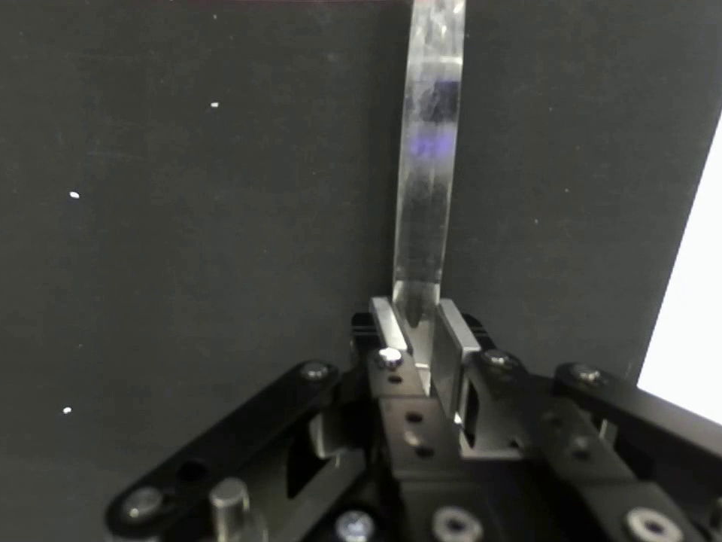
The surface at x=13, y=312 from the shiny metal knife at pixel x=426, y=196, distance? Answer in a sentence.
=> As the crow flies, the surface at x=13, y=312 to the shiny metal knife at pixel x=426, y=196 is 0.151m.
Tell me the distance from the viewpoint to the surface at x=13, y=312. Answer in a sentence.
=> The range from the camera to the surface at x=13, y=312 is 0.189m.
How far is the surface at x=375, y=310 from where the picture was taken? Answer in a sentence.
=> Relative to the camera, the surface at x=375, y=310 sits at a depth of 0.164m.
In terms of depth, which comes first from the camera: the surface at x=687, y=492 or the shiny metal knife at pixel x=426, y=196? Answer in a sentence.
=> Of the shiny metal knife at pixel x=426, y=196 and the surface at x=687, y=492, the one nearer the lens is the surface at x=687, y=492.
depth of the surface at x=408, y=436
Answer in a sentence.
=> The camera is separated from the surface at x=408, y=436 by 0.096m.
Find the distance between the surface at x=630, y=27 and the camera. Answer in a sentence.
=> The surface at x=630, y=27 is at a depth of 0.169m.
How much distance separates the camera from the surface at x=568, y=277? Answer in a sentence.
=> Looking through the camera, the surface at x=568, y=277 is about 0.192m away.
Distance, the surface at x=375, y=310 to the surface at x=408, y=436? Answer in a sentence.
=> Measured in 3D, the distance from the surface at x=375, y=310 to the surface at x=408, y=436 is 0.070m.
